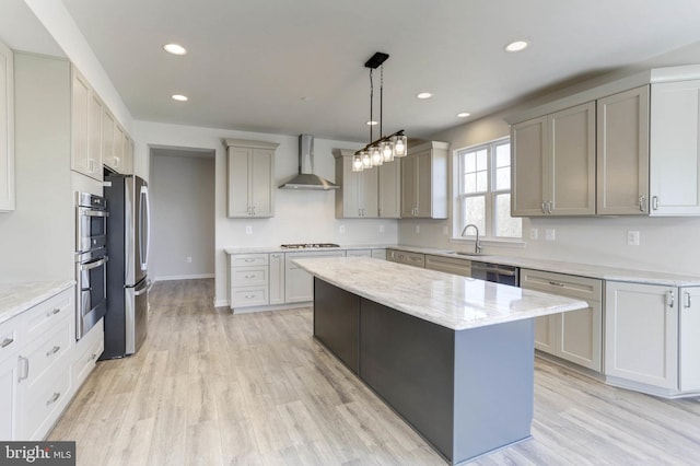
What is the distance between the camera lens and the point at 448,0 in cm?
213

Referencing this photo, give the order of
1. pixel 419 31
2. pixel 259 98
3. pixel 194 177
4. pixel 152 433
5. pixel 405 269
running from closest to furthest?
pixel 152 433
pixel 419 31
pixel 405 269
pixel 259 98
pixel 194 177

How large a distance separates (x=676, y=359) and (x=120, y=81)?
5.14m

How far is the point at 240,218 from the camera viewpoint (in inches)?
203

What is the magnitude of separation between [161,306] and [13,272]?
309 cm

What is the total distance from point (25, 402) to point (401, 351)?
200 cm

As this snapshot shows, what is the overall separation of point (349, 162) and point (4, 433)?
4721 millimetres

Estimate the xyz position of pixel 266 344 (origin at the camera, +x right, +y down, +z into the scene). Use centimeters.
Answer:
(-87, 115, 359)

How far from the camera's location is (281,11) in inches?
88.3

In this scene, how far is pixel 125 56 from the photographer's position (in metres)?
2.84

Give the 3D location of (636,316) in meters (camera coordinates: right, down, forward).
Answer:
(2.10, 0.61, 2.54)

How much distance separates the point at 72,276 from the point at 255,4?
7.07ft

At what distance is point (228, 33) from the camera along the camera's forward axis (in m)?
2.50

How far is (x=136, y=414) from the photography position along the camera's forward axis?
226 centimetres

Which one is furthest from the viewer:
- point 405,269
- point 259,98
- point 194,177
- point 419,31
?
point 194,177

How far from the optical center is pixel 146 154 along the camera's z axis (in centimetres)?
475

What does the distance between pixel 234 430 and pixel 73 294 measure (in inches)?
56.4

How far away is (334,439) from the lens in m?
2.01

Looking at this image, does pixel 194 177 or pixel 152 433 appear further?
pixel 194 177

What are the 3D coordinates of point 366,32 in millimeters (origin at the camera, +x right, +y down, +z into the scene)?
(121, -1430, 2469)

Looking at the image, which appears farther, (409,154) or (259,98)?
(409,154)

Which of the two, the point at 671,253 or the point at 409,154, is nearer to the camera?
the point at 671,253

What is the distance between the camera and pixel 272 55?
111 inches
